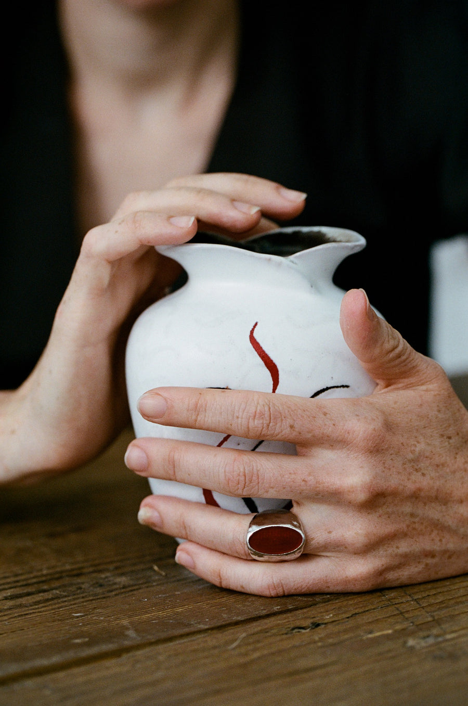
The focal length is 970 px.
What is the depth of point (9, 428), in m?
0.46
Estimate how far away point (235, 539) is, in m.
0.38
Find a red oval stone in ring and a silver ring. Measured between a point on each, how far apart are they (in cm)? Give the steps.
Red oval stone in ring: at (275, 540), depth: about 36.8 cm
Silver ring: at (275, 536), depth: about 36.7 cm
Offset in the image plane: about 0.2 cm
Depth offset = 36.8 - 36.7 = 0.1 cm
Total distance = sqrt(offset in the image plane^2 + depth offset^2) = sqrt(0.2^2 + 0.1^2) = 0.2 cm
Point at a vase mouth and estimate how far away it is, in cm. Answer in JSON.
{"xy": [278, 240], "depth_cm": 43.3}
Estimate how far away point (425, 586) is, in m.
0.38
